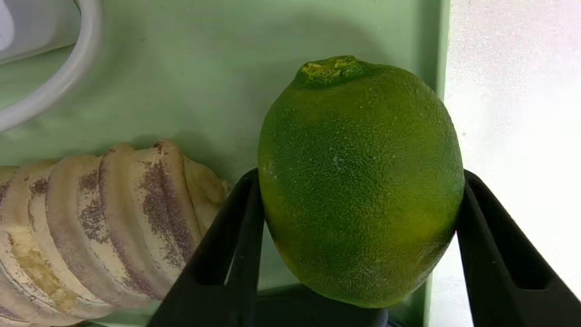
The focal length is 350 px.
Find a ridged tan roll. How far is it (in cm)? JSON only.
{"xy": [96, 222], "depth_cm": 11.4}
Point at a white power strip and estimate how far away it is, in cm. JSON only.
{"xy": [30, 27], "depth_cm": 10.1}
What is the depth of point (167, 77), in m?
0.131
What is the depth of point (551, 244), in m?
0.173
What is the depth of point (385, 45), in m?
0.128
